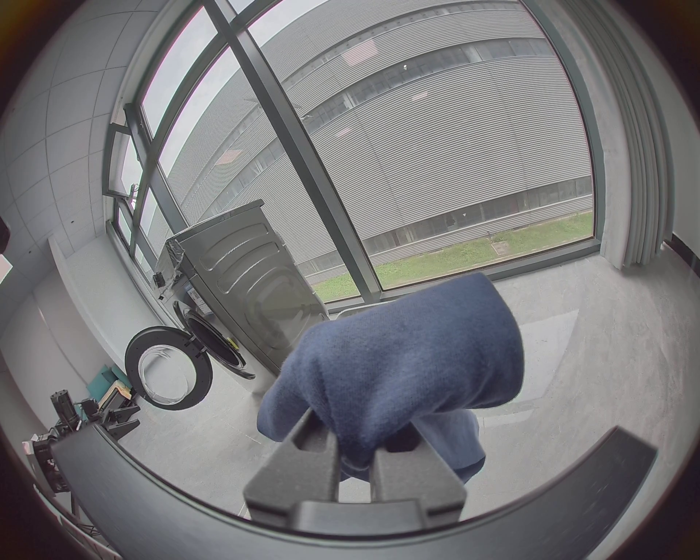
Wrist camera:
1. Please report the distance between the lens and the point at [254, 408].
33.7 inches
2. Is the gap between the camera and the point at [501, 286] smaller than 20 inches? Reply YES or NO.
NO
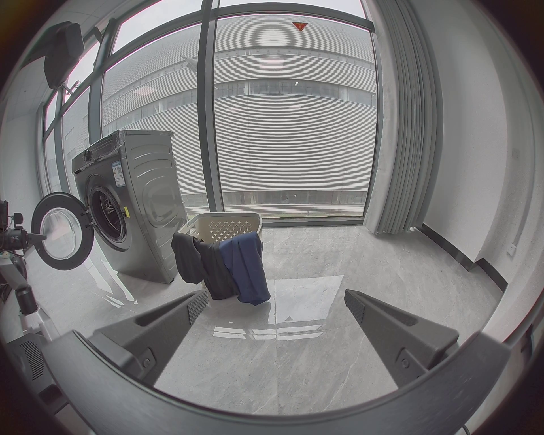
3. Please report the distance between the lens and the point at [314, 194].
52.2 inches
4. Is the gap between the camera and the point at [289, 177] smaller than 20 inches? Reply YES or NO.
NO
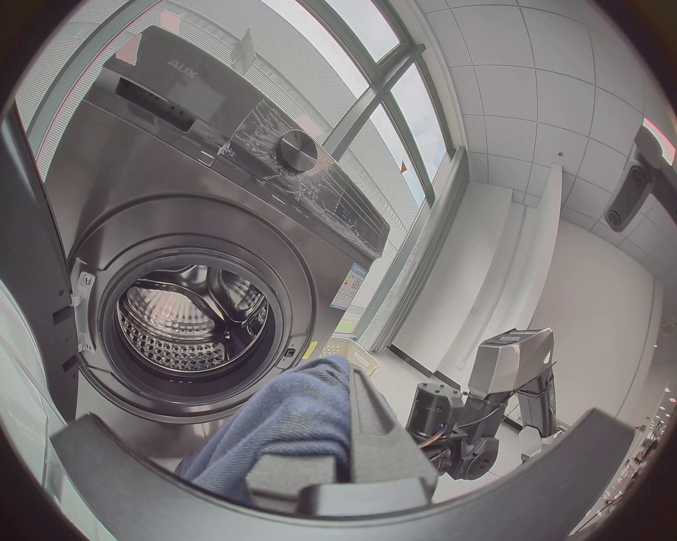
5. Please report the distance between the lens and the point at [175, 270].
15.5 inches
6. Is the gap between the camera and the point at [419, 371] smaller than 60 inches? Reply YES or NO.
NO
